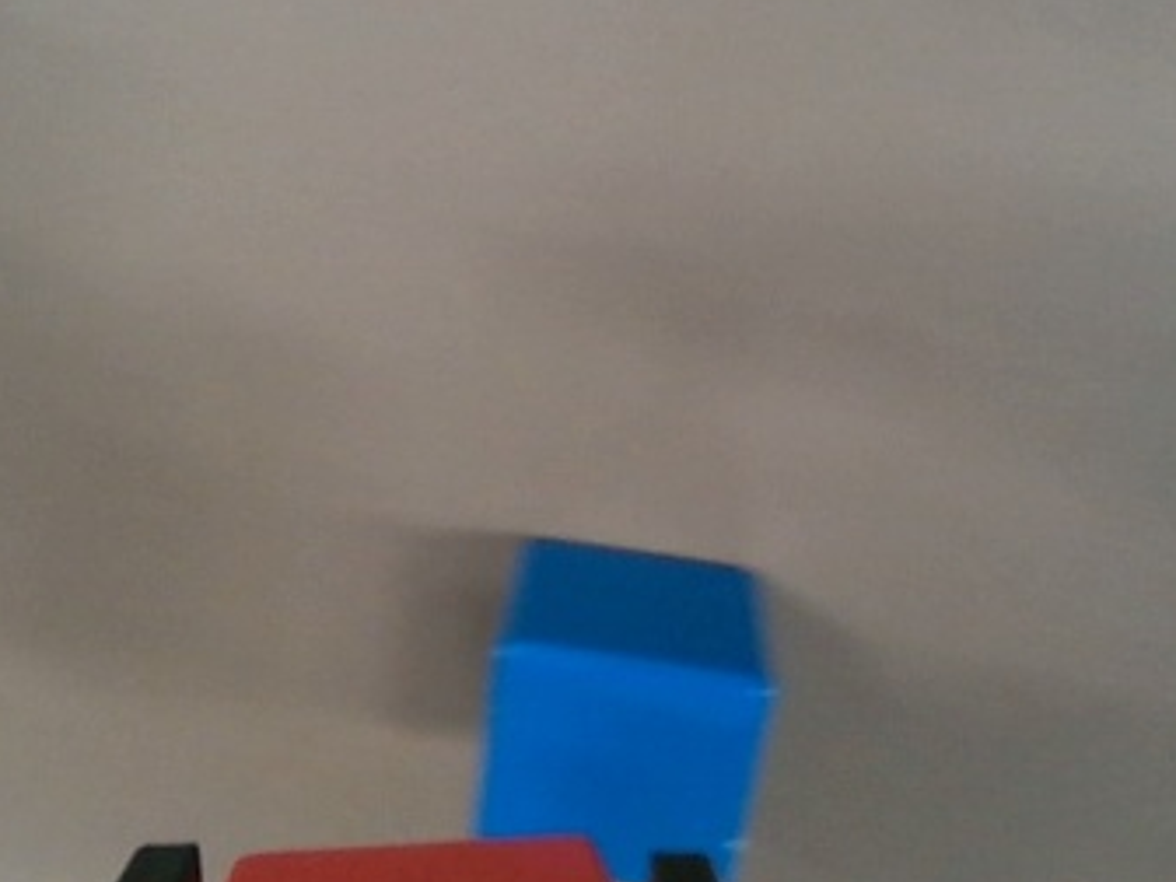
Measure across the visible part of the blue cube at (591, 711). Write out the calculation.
Physical size ≈ 5.0 cm
Edges: (488, 697), (769, 737)
Size in pixels = √((769 − 488)² + (737 − 697)²) = 284 px
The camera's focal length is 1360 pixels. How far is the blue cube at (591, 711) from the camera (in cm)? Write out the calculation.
Distance = focal length × physical size / size in pixels = 1360 × 5.0 / 284 = 23.9 cm
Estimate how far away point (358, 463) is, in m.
0.279
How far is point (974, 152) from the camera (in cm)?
24.8
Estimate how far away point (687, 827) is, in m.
0.246
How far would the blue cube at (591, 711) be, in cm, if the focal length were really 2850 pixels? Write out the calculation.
Distance = focal length × physical size / size in pixels = 2850 × 5.0 / 284 = 50.2 cm
